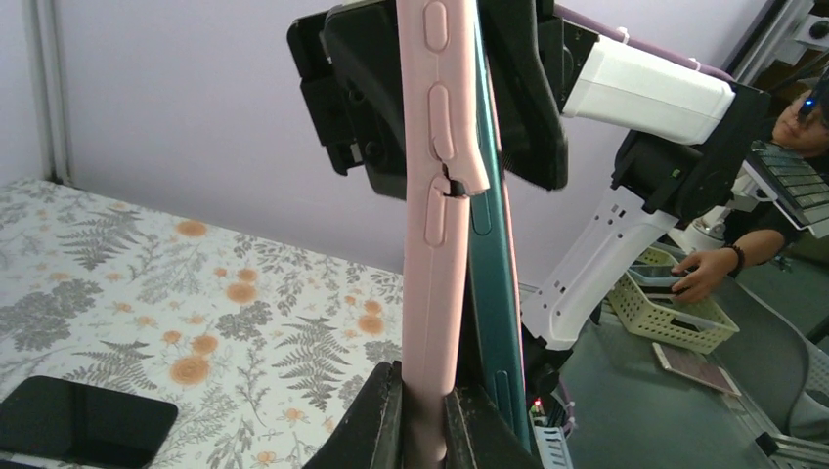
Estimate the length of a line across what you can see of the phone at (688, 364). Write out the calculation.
True span ≈ 15.5 cm
Edge pixels: (655, 351), (733, 382)
Apparent span = √((733 − 655)² + (382 − 351)²) = 84 px
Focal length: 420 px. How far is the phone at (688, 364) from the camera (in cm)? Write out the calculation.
Depth = focal length × true span / apparent span = 420 × 15.5 / 84 = 77.5 cm
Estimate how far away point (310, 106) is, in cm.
17.0
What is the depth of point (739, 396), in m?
0.78
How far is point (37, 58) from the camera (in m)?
0.62
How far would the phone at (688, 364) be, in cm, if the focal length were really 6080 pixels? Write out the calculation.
Depth = focal length × true span / apparent span = 6080 × 15.5 / 84 = 1121.9 cm
